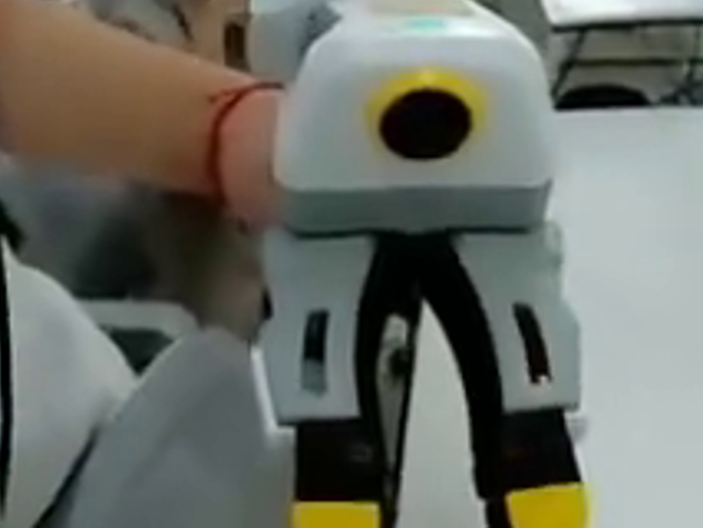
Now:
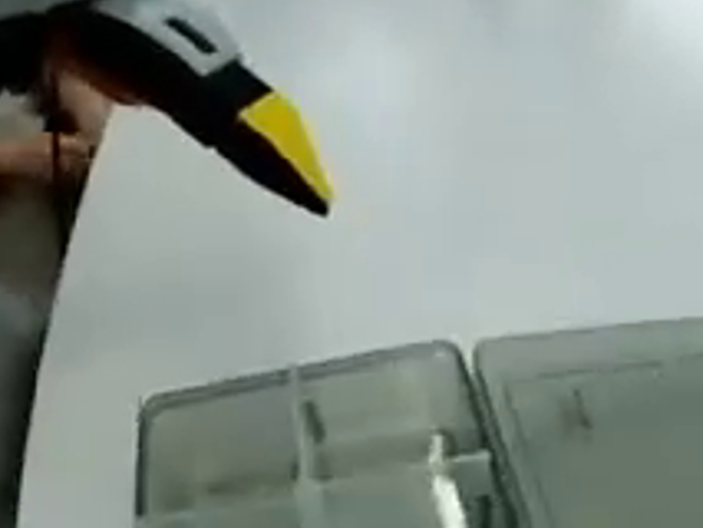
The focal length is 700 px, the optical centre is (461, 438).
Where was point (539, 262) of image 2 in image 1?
out of view
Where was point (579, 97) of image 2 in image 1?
out of view
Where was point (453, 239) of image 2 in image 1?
out of view
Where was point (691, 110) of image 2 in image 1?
out of view
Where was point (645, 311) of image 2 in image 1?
out of view
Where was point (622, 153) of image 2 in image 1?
out of view
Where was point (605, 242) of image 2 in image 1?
out of view
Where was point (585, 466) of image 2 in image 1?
out of view
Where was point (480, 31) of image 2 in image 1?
out of view
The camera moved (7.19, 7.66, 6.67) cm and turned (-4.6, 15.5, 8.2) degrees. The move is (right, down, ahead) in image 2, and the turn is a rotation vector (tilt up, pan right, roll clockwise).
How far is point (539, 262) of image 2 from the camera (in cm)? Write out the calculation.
In image 1: out of view, so can't triangulate
Depth by eye ≈ 32.9 cm
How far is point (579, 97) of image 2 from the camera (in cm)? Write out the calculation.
In image 1: out of view, so can't triangulate
Depth by eye ≈ 42.9 cm
